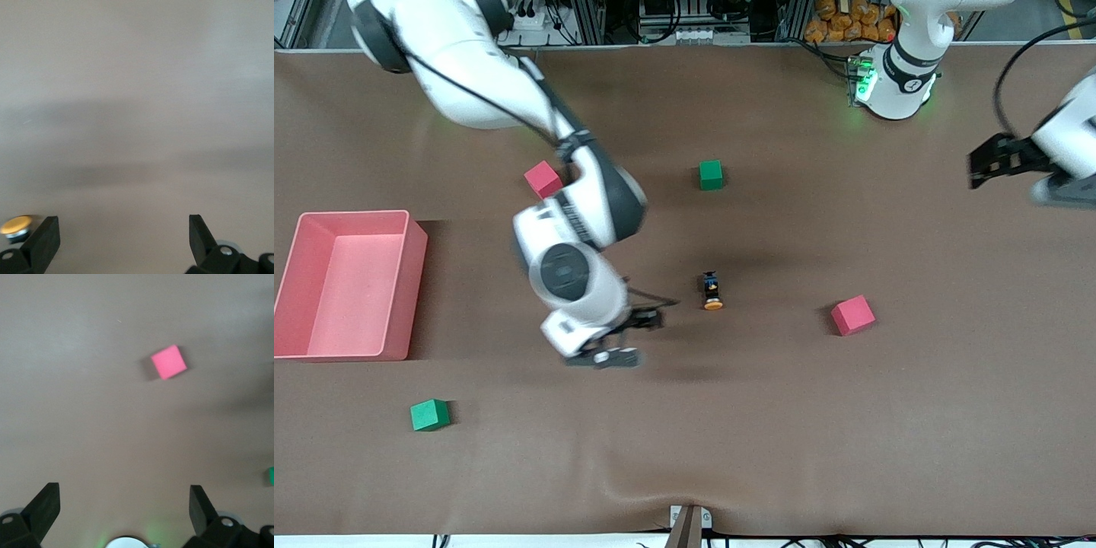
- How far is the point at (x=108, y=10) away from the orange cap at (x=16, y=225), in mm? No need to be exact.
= 325
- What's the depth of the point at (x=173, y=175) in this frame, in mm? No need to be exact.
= 314
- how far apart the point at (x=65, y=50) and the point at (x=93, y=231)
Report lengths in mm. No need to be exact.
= 266
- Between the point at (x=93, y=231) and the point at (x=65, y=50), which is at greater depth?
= point at (x=93, y=231)
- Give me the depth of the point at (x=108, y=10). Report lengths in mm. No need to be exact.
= 277
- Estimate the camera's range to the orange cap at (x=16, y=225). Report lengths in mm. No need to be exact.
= 324
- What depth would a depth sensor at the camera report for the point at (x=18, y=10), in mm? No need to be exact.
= 280
